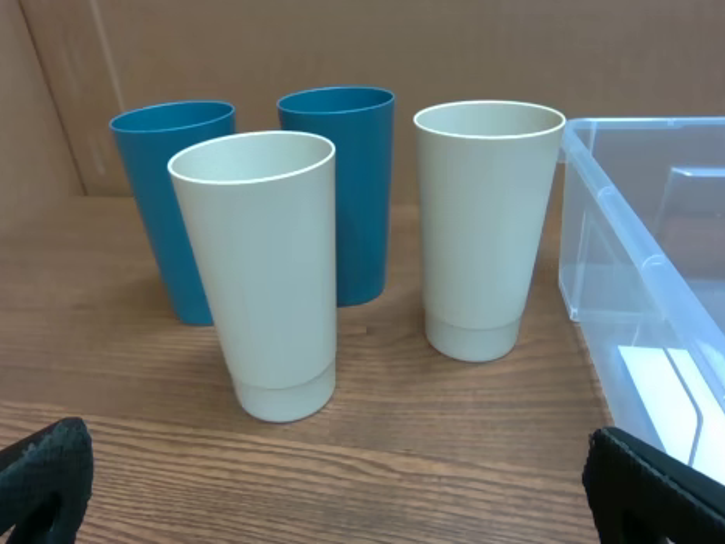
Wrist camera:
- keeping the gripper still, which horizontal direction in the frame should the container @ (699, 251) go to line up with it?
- left
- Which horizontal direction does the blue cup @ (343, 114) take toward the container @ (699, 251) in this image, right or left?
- right
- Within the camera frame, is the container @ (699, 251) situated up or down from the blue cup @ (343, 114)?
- down
